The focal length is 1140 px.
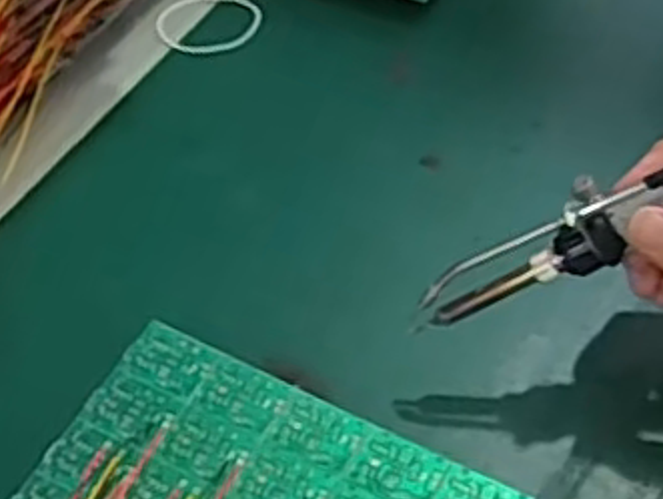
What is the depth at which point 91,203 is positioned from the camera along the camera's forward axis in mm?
536

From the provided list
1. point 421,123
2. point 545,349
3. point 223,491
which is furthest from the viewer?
point 421,123

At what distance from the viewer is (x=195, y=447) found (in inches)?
17.47

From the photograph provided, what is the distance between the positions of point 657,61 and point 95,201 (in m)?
0.287

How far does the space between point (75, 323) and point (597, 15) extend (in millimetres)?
308

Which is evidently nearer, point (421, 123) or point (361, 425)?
point (361, 425)

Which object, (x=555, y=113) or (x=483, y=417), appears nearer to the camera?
(x=483, y=417)

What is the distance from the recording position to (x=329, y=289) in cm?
50.9

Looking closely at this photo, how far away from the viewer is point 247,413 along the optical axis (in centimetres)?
45.1

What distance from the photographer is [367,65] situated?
1.895 feet

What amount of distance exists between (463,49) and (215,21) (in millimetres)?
131

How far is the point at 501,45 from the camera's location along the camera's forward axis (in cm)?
58.0

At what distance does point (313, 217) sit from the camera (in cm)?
52.2

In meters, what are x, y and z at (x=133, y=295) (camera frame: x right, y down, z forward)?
(-0.086, 0.020, 0.504)

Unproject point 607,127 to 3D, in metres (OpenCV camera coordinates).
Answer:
(0.134, -0.060, 0.550)

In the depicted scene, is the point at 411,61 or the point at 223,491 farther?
the point at 411,61

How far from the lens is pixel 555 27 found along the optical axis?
1.937 ft

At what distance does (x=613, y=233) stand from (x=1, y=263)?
0.899 ft

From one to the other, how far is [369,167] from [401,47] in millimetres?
77

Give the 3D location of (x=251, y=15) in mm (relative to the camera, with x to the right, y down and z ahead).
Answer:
(-41, -122, 606)

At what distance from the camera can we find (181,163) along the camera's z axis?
1.788 feet

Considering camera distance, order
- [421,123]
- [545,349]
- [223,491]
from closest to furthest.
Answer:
[223,491] → [545,349] → [421,123]

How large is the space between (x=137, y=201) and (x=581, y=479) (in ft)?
0.778
